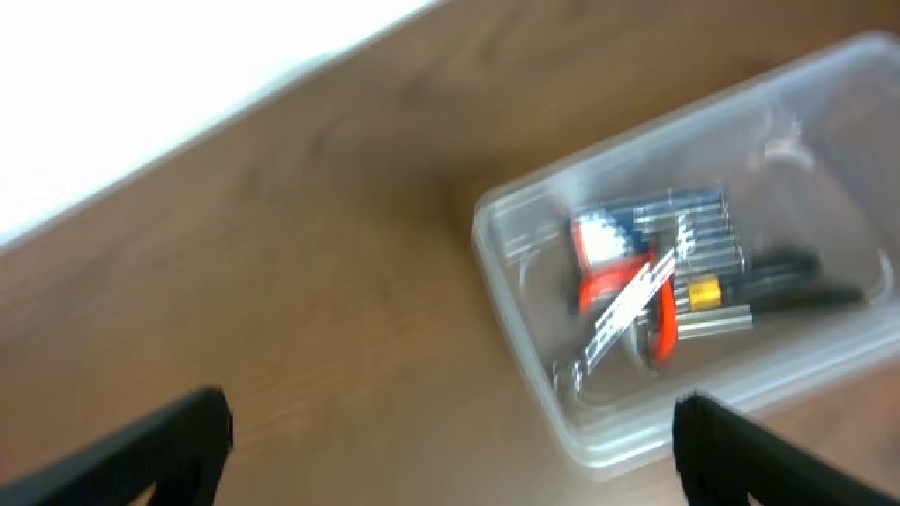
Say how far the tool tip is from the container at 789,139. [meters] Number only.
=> 0.445
